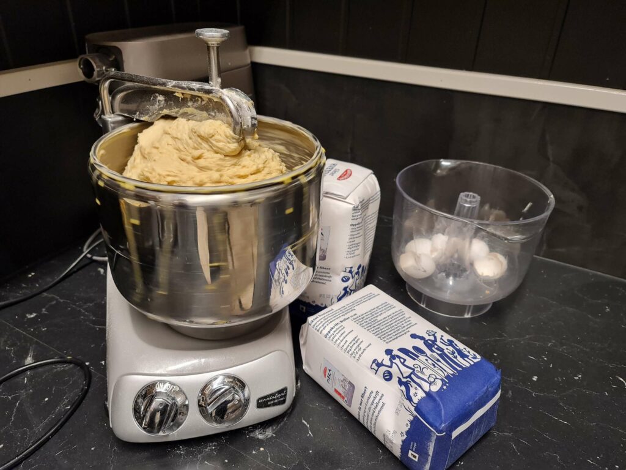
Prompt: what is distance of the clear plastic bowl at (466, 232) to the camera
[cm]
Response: 95.7

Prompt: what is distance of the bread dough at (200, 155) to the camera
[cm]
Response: 76.1

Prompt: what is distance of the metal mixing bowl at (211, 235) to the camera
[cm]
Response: 66.8

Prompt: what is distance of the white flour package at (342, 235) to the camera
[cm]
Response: 91.5

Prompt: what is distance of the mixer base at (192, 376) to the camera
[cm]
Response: 75.0

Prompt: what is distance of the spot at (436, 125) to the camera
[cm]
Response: 114.2

